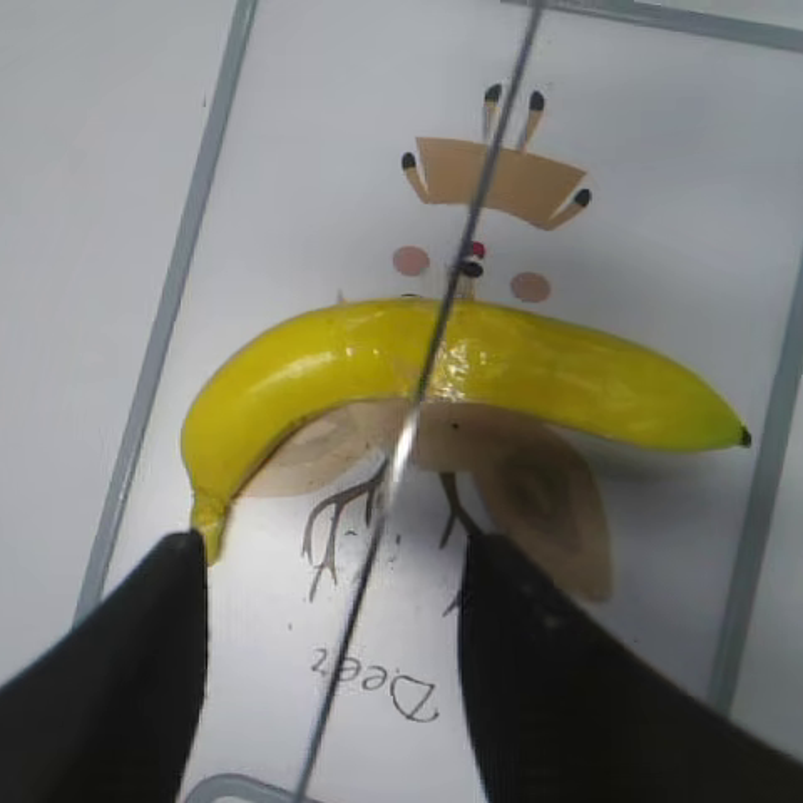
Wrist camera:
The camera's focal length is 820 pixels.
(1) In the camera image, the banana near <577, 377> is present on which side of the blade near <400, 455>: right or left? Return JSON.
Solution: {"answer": "right"}
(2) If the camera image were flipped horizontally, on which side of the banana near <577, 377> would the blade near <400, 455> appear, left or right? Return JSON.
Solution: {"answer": "right"}
